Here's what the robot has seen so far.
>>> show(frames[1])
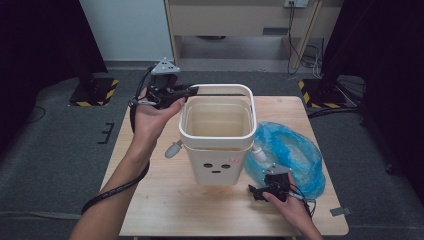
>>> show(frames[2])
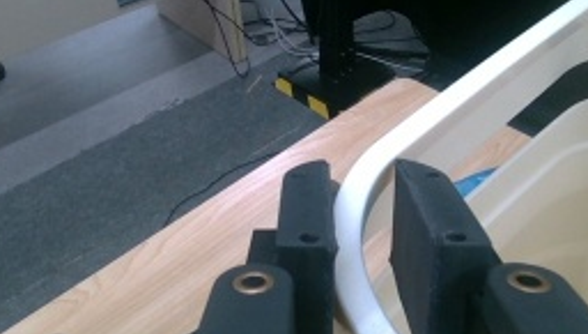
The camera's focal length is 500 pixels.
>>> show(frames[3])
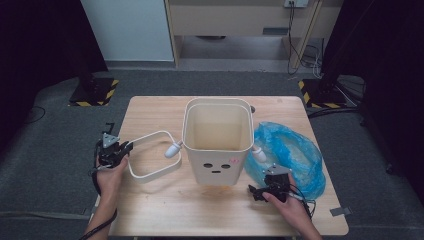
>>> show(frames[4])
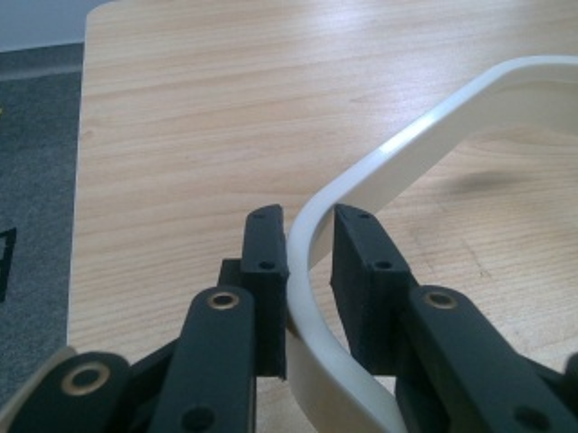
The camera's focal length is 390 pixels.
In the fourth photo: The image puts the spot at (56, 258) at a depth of 0.84 meters.
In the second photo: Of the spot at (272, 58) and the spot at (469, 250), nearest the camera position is the spot at (469, 250).
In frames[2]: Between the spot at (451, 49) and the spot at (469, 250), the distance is 1.58 meters.
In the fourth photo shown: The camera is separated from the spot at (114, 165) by 0.20 meters.
